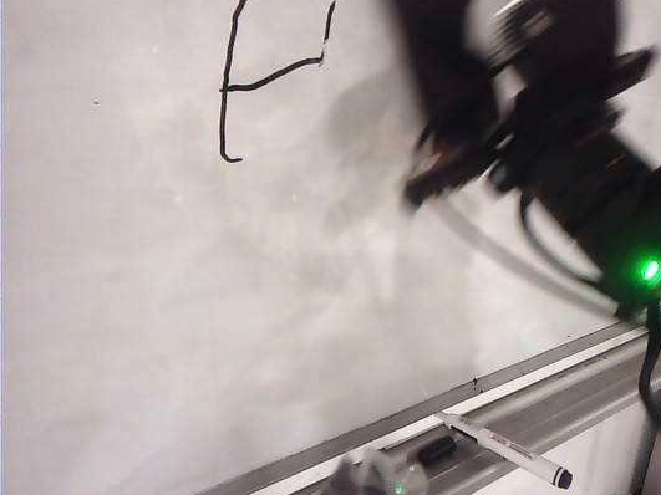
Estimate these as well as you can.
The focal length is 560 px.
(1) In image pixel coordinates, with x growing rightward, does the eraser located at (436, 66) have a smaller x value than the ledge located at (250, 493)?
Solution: No
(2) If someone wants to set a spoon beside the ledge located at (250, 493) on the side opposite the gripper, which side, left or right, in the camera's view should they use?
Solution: Left
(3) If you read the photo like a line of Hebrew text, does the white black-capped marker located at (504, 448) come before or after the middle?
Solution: Before
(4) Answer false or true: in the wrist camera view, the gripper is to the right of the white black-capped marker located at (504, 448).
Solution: False
